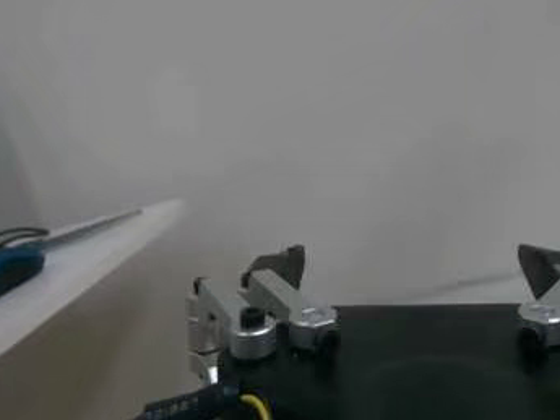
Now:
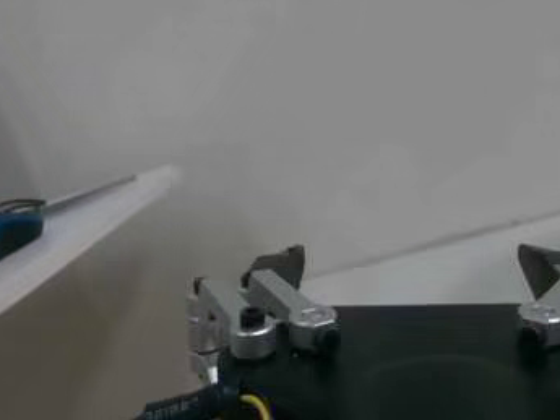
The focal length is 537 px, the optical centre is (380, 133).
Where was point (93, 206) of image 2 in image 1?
[96, 241]
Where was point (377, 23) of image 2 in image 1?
[390, 64]
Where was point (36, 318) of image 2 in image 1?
[31, 348]
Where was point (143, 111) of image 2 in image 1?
[152, 142]
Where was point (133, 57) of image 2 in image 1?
[145, 88]
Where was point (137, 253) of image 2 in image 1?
[137, 286]
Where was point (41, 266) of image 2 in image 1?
[40, 308]
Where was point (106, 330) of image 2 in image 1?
[101, 363]
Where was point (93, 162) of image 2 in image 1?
[99, 192]
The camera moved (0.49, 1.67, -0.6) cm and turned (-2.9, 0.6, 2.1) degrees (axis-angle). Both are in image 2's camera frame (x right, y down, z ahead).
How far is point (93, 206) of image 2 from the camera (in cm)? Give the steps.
Same point in image 1: (96, 241)
Lens distortion: small
Corrected for the turn = (96, 241) rotated by (2.9, -0.6, -2.1) degrees = (95, 224)
Disparity in y = 224 - 206 = 18 px
Pixels from centre = 224 - 133 = 91 px
Depth = (focal length * move down - pixels from centre * move ahead) / disparity = (537 * 1.67 - 91 * (-0.6)) / 18 = (896.79 - (-54.6)) / 18 = 951.39 / 18 = 52.9 cm
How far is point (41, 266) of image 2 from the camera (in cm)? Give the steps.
Same point in image 1: (40, 308)
Lens distortion: small
Corrected for the turn = (40, 308) rotated by (2.9, -0.6, -2.1) degrees = (44, 292)
Disparity in y = 292 - 266 = 26 px
Pixels from centre = 292 - 133 = 159 px
Depth = (focal length * move down - pixels from centre * move ahead) / disparity = (537 * 1.67 - 159 * (-0.6)) / 26 = (896.79 - (-95.4)) / 26 = 992.19 / 26 = 38.2 cm
